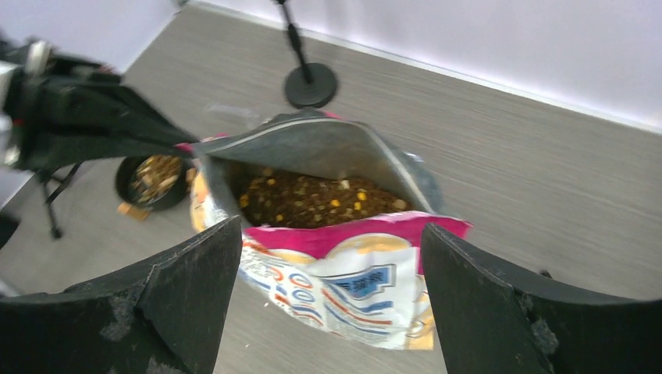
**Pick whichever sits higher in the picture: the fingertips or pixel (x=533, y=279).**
the fingertips

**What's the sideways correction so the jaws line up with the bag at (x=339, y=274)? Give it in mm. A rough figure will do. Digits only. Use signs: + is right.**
+8

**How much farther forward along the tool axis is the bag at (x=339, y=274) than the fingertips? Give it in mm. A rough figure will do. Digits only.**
36

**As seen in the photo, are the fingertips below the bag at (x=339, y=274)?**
no

